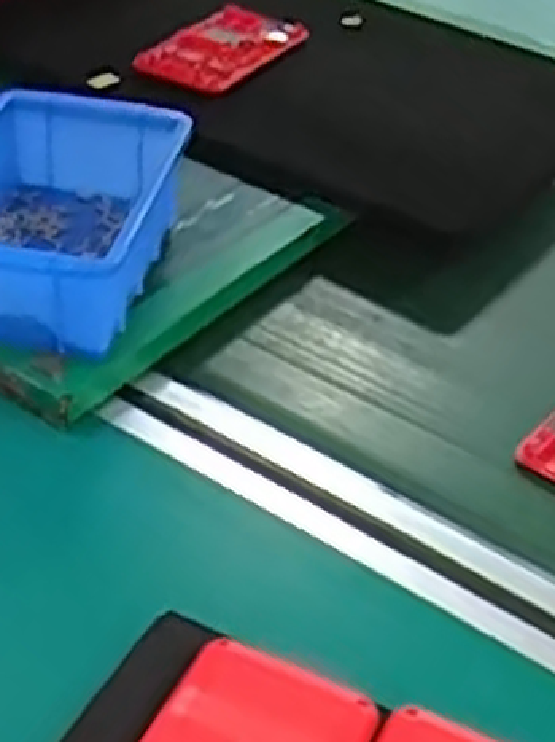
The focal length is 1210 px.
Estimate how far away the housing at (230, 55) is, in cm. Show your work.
Opposite edges: (131, 65), (308, 33)
Real size ≈ 11.2 cm
Apparent size = √((308 − 131)² + (65 − 33)²) = 180 px
Distance = focal length × real size ÷ apparent size = 1210 × 11.2 ÷ 180 = 75.3 cm
